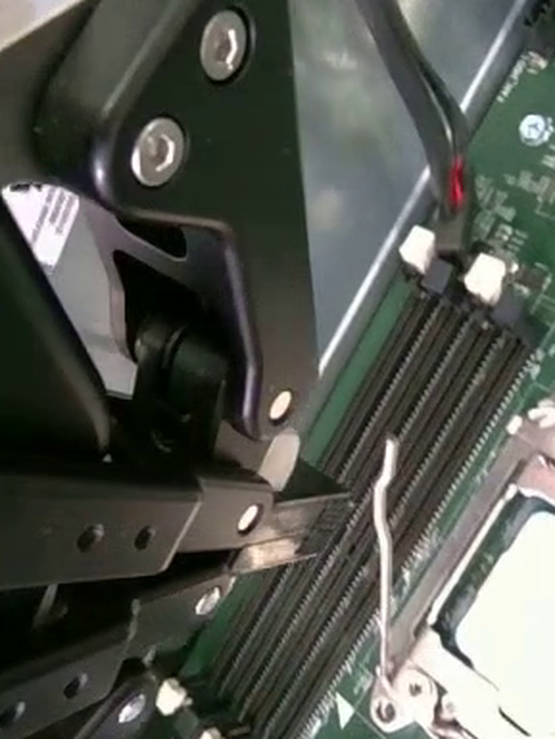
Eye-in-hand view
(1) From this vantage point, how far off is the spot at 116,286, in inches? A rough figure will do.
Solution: Approximately 4 inches
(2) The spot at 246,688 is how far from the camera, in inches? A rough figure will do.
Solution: Approximately 8 inches
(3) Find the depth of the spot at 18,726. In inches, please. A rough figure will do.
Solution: Approximately 3 inches
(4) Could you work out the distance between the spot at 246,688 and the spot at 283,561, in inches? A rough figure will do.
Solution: Approximately 3 inches
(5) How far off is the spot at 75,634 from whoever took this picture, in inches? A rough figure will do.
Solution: Approximately 4 inches
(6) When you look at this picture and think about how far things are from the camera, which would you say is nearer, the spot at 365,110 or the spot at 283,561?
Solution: The spot at 283,561
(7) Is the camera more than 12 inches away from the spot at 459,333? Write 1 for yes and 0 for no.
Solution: 0
